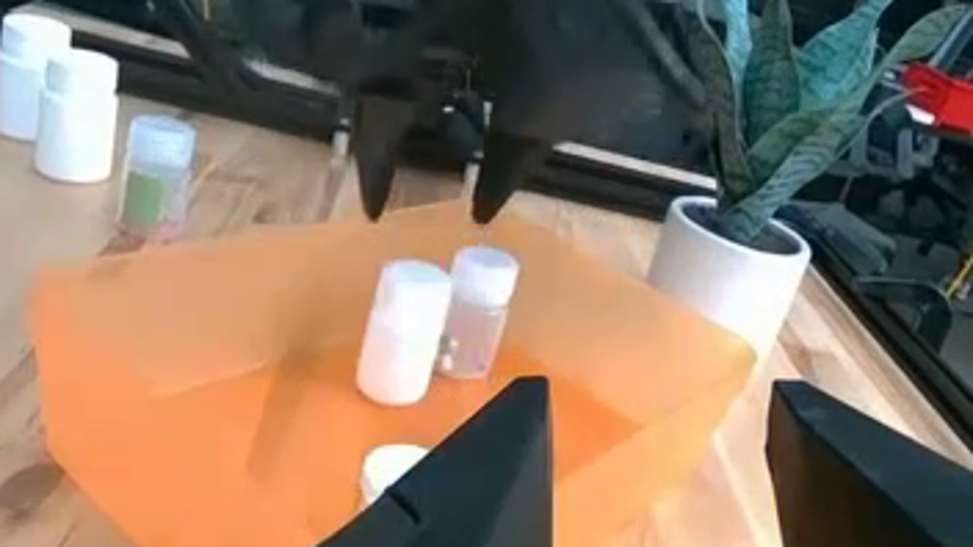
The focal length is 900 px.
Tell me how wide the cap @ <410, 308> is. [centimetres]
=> Maybe 3.3 centimetres.
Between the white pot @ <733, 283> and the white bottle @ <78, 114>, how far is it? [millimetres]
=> Somewhere around 396 millimetres.
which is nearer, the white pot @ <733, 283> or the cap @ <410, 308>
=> the cap
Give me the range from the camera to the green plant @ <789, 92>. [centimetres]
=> Somewhere near 55.1 centimetres.
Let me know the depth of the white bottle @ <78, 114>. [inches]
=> The depth is 20.2 inches.
